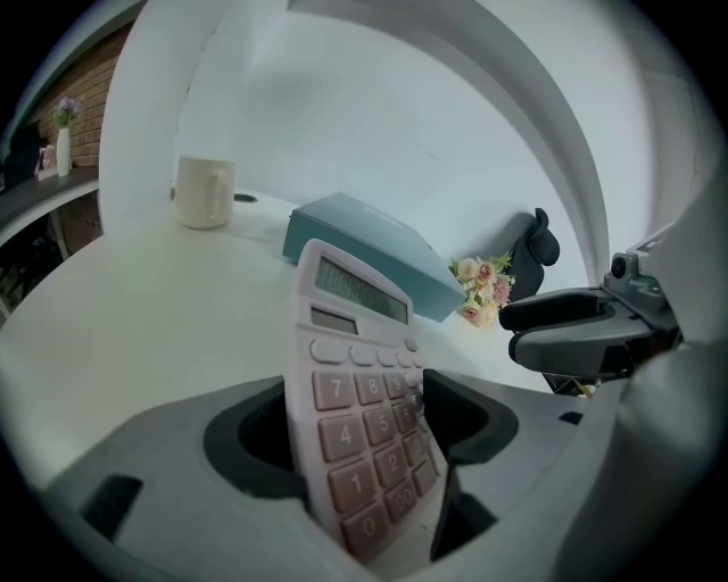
What is the distance between the calculator at (358, 388) and point (518, 252), measured point to point? No need to be exact.
The real-world distance between the calculator at (358, 388) and point (518, 252) is approximately 69 centimeters.
What distance separates the calculator at (358, 388) from the camera? No need to be exact.
Seen from the camera, the calculator at (358, 388) lies at a depth of 9 centimeters.
Please tell me whether point (518, 252) or point (377, 227) is farther from the camera.
Seen from the camera, of point (518, 252) and point (377, 227) the further one is point (518, 252).
Compute the norm of the vector from point (412, 248) to point (377, 227). No need to be exact.
The real-world distance between point (412, 248) and point (377, 227) is approximately 7 centimeters.
which one closer to camera, point (410, 260) or point (352, 341)?
Out of point (410, 260) and point (352, 341), closest to the camera is point (352, 341).
Estimate the camera's range to point (366, 407). No need to be exact.
Relative to the camera, point (366, 407) sits at a depth of 9 centimeters.
In the actual world, point (352, 341) is how far from point (521, 275)? No need to be exact.
Point (352, 341) and point (521, 275) sit about 77 centimeters from each other.
